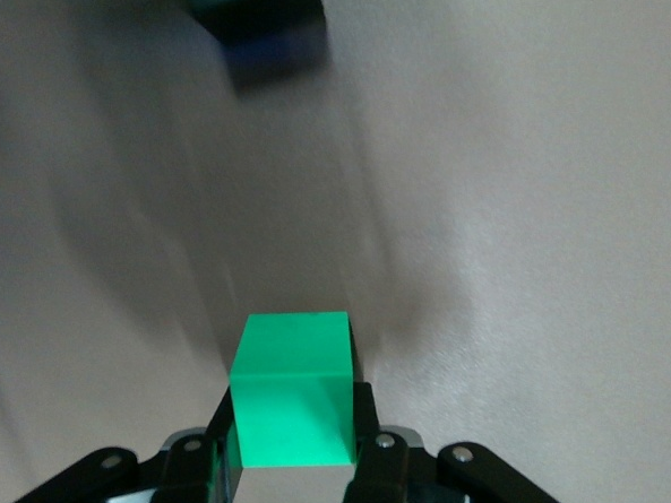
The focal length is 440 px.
Operator: camera to the surface at 65,89 distance pls
In centimeters, please. A rough figure will do.
Robot: 15 cm
Operator: how far away is the surface at 433,95 from the camera in this shot
In centimeters, please. A rough figure will do.
Robot: 14 cm
Operator: Distance from camera to the surface at 247,328: does it exceed 8 cm? Reply YES or NO.
Robot: YES
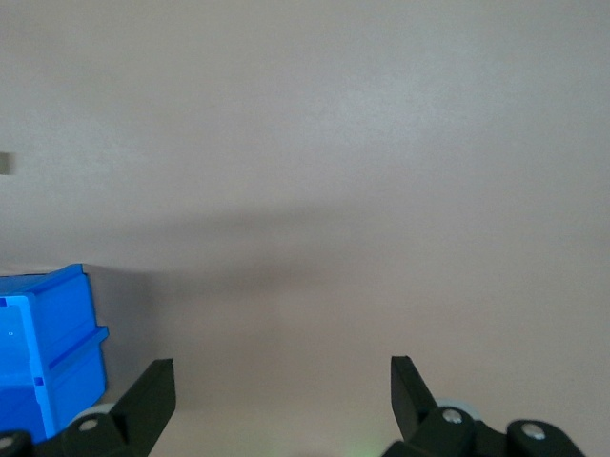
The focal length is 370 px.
Operator: camera to the surface at 144,104 distance pls
In centimeters, please. A rough figure will do.
Robot: 56 cm
Operator: how far away is the surface at 530,427 from the camera in this shot
In centimeters, please. A rough figure will do.
Robot: 10 cm
Operator: Distance from camera to the surface at 111,242: does it exceed 100 cm? Reply YES or NO.
Robot: NO
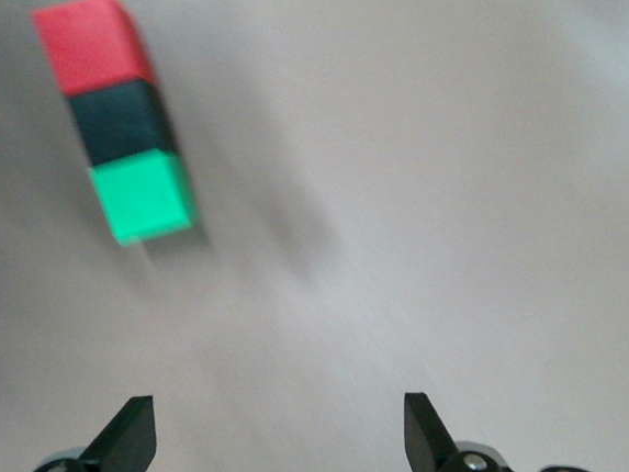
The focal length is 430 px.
Operator: camera to the surface at 277,333 distance pls
In centimeters, please. A rough figure will do.
Robot: 25 cm
Operator: how far away is the surface at 451,407 from the camera in this shot
In centimeters, please. A rough figure will do.
Robot: 28 cm
Operator: Distance from camera to the surface at 20,13: does it exceed 41 cm? Reply YES or NO.
Robot: NO
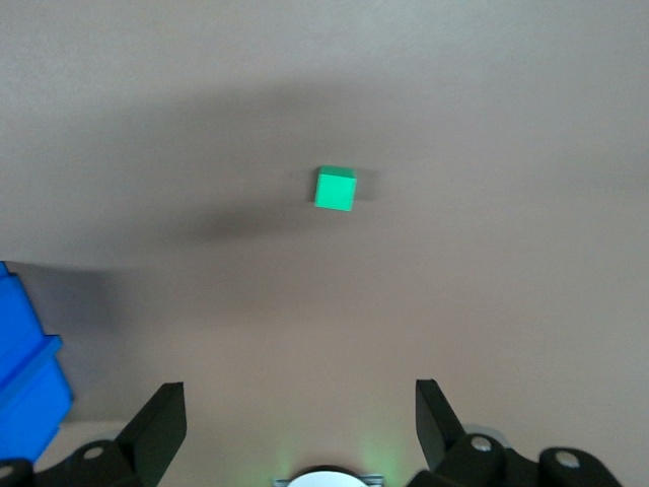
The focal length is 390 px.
Operator: camera to the surface at 490,229 distance pls
In centimeters, please. A rough figure will do.
Robot: 45 cm
Operator: how far away is the surface at 263,378 from the camera in this shot
In centimeters, please. A rough figure will do.
Robot: 56 cm
Operator: Distance from camera to the surface at 128,379: does it exceed 90 cm? Reply YES or NO.
Robot: NO
